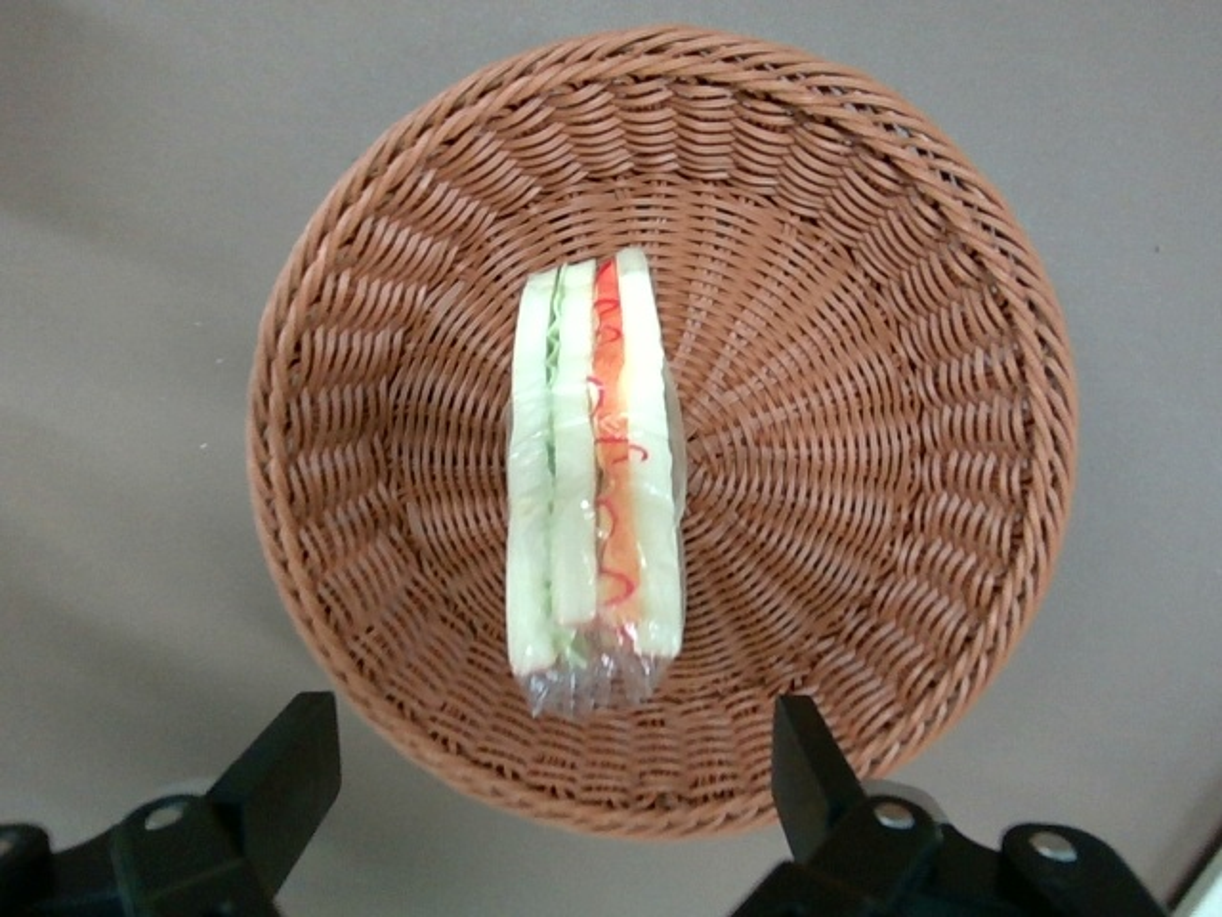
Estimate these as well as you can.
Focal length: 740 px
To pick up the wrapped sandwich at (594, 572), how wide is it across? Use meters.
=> 0.051 meters
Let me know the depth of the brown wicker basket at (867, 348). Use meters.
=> 0.287 meters
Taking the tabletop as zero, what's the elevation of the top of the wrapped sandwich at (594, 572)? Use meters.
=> 0.129 meters
